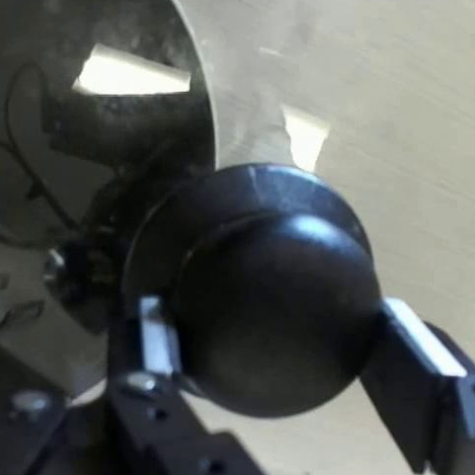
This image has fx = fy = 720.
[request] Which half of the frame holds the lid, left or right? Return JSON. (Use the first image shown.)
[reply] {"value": "left"}
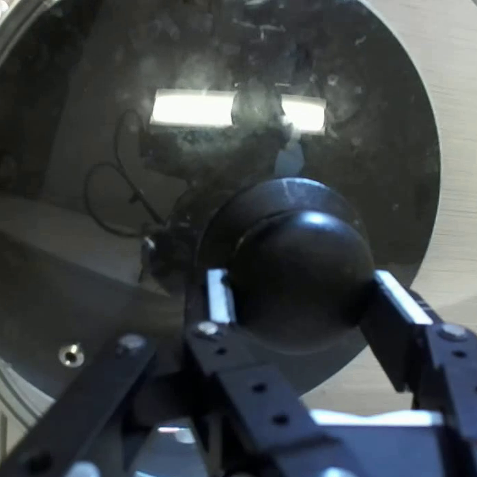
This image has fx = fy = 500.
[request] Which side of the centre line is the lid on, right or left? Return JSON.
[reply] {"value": "left"}
